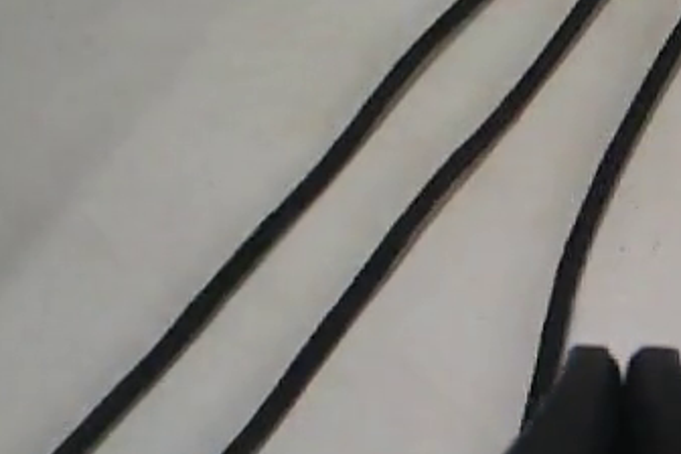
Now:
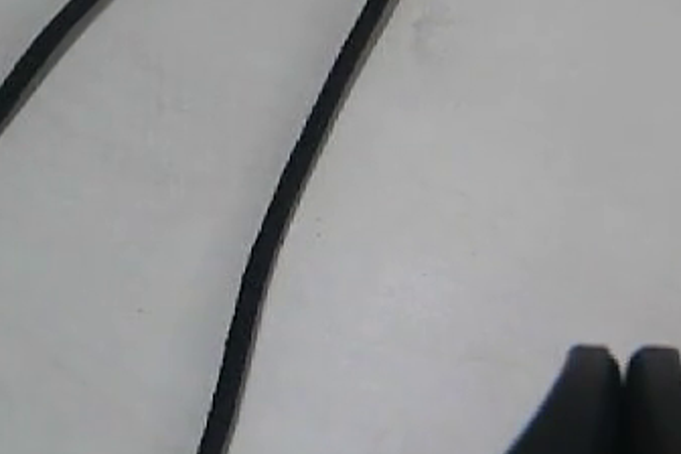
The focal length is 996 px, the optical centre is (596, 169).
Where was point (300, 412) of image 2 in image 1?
hidden
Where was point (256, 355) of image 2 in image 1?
hidden
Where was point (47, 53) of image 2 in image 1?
[404, 72]
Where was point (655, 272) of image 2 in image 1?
out of view
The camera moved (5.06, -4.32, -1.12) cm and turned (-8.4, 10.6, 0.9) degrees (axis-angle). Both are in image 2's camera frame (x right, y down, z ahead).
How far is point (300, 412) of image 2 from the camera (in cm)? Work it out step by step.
In image 1: hidden, so can't triangulate
Depth ≈ 30.0 cm
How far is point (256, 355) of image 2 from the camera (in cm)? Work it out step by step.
In image 1: hidden, so can't triangulate
Depth ≈ 30.5 cm
